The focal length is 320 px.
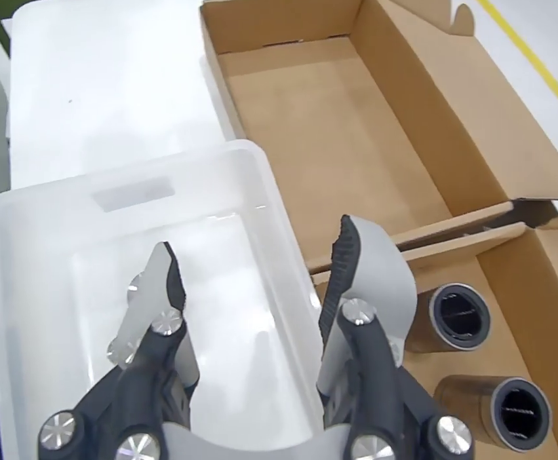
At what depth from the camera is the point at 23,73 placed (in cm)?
36.5

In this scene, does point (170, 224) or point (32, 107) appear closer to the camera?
point (170, 224)

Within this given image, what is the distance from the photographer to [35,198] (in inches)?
8.34

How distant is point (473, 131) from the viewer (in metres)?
0.322

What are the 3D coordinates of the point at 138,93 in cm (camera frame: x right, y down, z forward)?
(-17.1, -16.4, 37.4)

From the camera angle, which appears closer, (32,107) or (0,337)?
(0,337)

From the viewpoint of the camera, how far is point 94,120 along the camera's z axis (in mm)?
351

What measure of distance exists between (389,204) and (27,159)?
391 millimetres

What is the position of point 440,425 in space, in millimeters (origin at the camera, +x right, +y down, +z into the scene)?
(37, 45, 69)

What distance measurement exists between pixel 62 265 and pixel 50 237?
0.036 m

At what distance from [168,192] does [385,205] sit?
0.224 m

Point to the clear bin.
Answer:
(12,219)

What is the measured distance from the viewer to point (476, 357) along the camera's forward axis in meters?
0.294

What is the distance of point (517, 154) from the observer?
361mm

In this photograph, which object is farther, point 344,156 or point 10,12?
point 10,12

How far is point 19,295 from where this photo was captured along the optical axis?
0.204m

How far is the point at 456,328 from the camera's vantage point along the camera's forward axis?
25.5 centimetres

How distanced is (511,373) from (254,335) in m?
0.251
